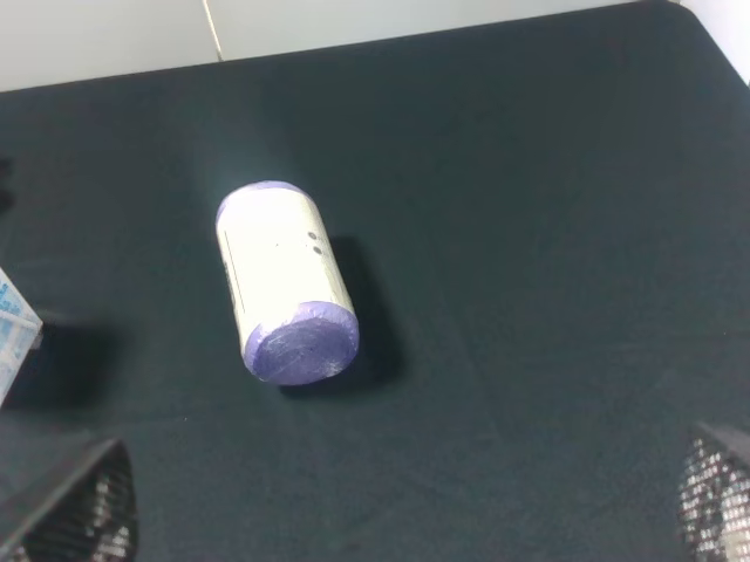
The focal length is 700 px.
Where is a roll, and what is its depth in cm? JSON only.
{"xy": [298, 328], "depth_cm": 37.6}
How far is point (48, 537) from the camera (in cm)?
9.5
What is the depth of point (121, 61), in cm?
61.1
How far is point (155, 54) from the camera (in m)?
0.609
